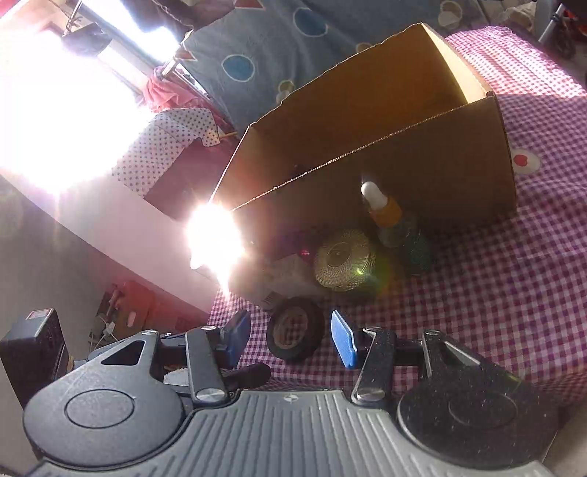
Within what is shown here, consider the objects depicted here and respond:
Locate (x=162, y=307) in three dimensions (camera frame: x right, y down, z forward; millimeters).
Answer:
(-526, 233, 1018)

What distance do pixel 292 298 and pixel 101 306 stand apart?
1.291 meters

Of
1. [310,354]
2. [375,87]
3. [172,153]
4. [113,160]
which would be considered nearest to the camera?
[310,354]

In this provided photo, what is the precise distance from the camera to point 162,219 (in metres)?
0.987

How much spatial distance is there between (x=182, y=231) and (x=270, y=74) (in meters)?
1.056

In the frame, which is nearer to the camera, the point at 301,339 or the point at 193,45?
the point at 301,339

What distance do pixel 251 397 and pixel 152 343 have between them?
3.9cm

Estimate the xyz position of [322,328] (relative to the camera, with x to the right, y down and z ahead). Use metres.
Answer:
(0.028, 0.071, 0.241)

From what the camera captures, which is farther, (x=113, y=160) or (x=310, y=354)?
(x=113, y=160)

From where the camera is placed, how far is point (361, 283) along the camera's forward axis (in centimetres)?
20.6

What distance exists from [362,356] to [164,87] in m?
1.987

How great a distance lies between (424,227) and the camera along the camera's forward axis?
0.698ft

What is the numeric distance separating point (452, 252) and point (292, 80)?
5.109 feet

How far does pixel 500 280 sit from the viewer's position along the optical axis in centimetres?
15.3

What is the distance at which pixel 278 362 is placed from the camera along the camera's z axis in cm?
25.8

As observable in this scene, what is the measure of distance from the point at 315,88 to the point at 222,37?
55.19 inches

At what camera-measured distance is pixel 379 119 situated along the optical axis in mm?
330

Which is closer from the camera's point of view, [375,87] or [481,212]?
[481,212]

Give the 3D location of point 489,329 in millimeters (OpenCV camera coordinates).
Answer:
(133, 53, 144)

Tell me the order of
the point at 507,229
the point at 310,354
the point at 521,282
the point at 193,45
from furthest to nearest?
the point at 193,45, the point at 310,354, the point at 507,229, the point at 521,282

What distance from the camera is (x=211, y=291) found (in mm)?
1092

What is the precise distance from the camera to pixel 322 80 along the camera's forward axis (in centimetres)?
30.6

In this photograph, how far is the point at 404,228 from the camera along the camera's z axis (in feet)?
0.578
